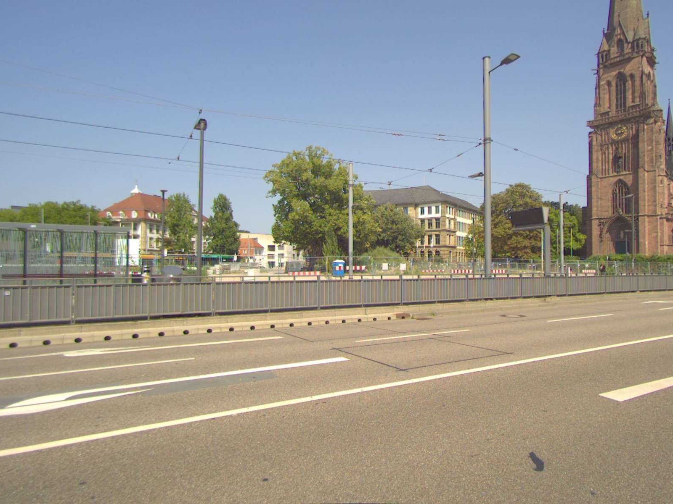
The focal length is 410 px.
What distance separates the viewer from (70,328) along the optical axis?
8.94 meters

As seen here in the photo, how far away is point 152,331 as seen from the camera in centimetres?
924

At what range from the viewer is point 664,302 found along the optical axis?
14426 millimetres

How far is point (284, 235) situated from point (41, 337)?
60.3 meters

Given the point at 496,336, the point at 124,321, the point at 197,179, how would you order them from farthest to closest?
the point at 197,179 > the point at 124,321 > the point at 496,336

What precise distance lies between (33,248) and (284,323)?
44.0 feet

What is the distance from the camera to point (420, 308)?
42.5ft

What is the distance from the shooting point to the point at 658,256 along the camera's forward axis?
71.6 m

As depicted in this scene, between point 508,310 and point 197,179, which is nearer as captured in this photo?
point 197,179

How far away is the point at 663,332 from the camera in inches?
309

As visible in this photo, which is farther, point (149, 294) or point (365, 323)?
point (365, 323)

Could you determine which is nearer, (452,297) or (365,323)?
(365,323)

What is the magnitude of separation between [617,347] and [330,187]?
6352 centimetres

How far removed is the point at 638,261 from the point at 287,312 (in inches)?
3345

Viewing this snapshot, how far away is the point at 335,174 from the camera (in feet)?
227

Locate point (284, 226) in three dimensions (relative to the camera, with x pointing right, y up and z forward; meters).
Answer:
(-8.35, 4.04, 68.06)

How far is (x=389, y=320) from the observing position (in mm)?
10974

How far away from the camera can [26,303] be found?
8739 mm

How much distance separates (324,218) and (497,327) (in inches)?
2352

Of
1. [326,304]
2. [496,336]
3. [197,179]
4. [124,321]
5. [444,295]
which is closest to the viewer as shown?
[496,336]

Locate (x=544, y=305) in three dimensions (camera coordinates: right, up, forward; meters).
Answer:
(7.39, -1.84, 14.27)

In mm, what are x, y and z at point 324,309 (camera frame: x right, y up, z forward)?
(-341, -1550, 11593)

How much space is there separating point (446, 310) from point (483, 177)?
17.3 ft
